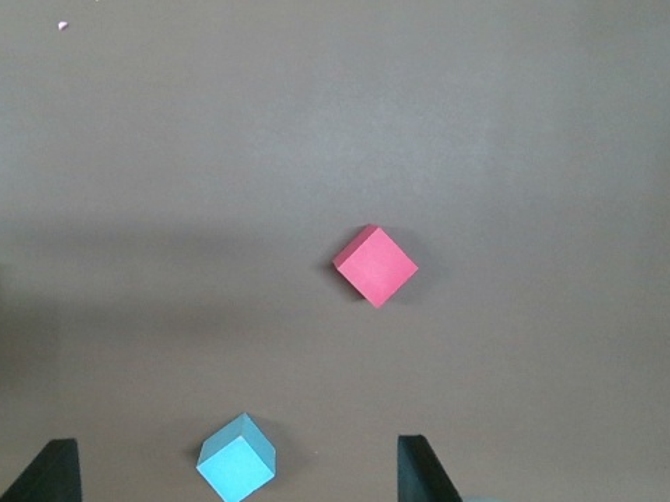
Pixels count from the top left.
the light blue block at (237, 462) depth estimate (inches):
22
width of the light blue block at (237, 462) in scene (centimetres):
8
